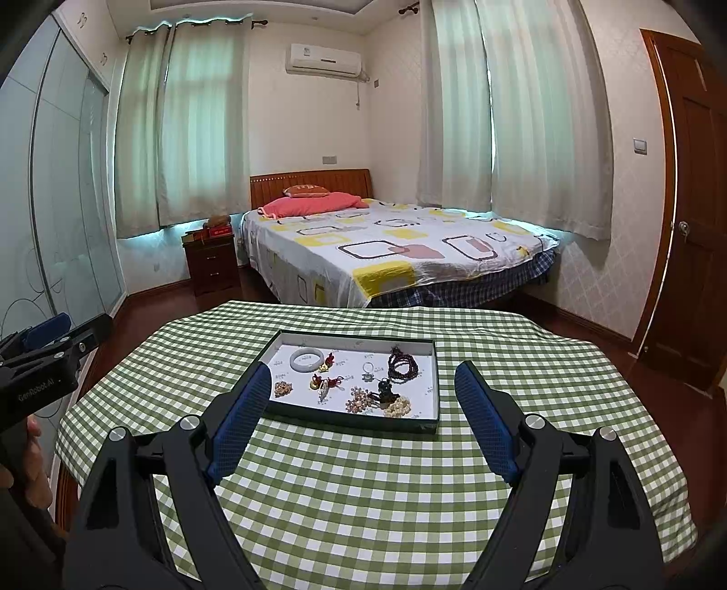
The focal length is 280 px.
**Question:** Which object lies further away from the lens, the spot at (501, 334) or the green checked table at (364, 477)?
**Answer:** The spot at (501, 334) is the more distant one.

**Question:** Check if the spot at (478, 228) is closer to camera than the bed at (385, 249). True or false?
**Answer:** False

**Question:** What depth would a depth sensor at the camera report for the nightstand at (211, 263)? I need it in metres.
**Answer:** The nightstand at (211, 263) sits about 2.14m away.

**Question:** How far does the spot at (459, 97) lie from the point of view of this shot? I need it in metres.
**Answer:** Looks like 1.70m.

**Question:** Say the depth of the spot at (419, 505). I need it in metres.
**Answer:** About 0.26m.

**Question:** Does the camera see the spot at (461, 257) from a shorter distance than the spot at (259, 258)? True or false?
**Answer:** True

